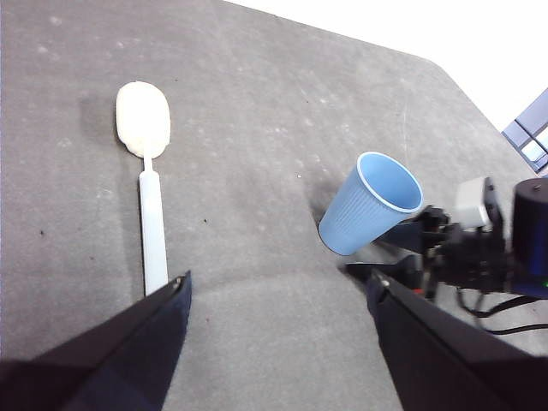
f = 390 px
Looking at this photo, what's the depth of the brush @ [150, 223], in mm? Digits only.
356
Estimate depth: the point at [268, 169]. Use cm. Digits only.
50.9
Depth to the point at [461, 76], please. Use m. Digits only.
1.207
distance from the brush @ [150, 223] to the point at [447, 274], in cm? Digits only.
28.9
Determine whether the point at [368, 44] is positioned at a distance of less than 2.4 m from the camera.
yes
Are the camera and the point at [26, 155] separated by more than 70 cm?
no
